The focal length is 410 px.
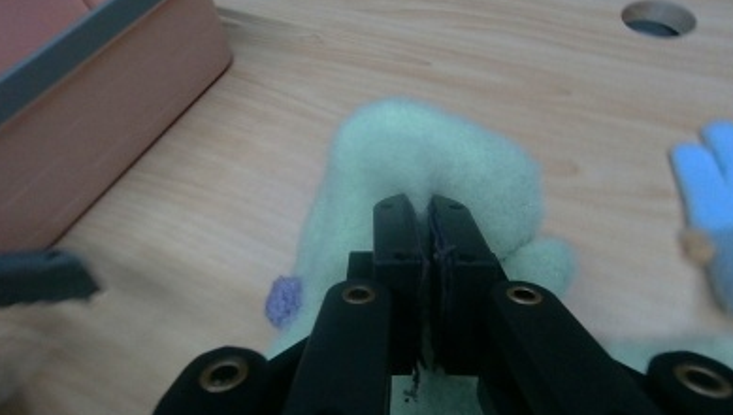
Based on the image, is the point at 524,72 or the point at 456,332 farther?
the point at 524,72

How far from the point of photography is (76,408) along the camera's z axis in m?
0.19

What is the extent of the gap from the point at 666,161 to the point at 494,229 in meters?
0.16

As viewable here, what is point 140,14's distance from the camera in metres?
0.24

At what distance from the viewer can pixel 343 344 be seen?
5.7 cm

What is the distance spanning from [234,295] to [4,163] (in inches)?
5.10

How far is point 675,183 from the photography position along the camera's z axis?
220 millimetres

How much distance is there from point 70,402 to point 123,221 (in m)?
0.10

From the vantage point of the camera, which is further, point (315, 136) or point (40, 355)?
point (315, 136)

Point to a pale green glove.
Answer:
[430, 151]

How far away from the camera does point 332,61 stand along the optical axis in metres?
0.32

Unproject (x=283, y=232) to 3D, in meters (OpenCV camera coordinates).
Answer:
(-0.047, 0.014, 0.232)

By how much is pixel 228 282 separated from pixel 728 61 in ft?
1.14

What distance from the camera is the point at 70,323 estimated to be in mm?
217

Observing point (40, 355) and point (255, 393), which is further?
point (40, 355)

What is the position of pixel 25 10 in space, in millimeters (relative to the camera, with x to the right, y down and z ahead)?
(-279, -161, 343)

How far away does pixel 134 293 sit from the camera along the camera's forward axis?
0.22 meters

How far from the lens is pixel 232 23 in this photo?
0.36 metres
